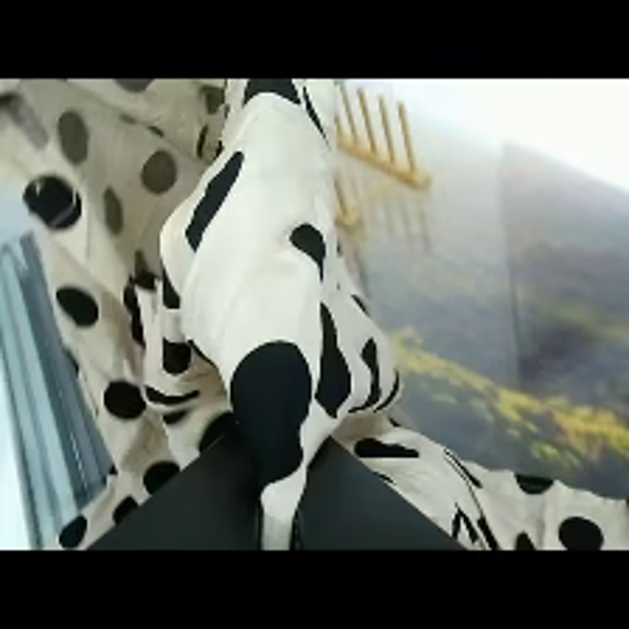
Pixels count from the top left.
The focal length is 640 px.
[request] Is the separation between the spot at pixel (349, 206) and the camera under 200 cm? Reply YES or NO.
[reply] YES.
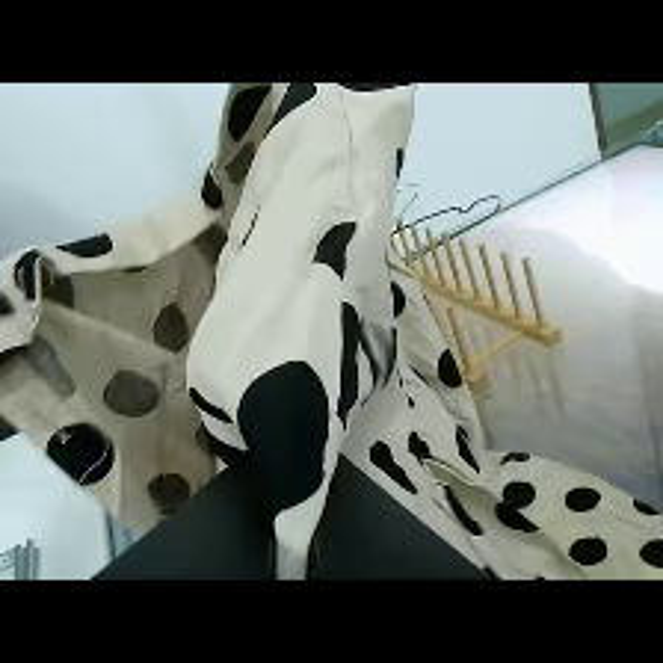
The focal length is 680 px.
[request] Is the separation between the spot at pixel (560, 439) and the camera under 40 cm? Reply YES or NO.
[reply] NO.
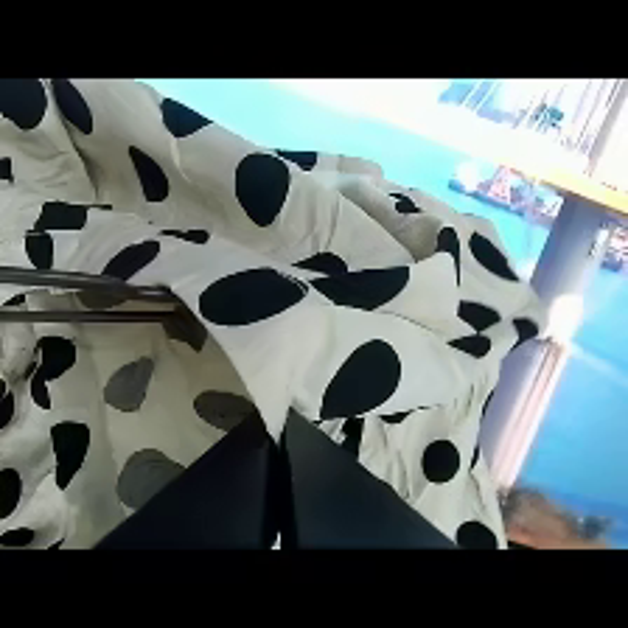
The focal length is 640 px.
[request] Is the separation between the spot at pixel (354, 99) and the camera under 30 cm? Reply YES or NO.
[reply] NO.
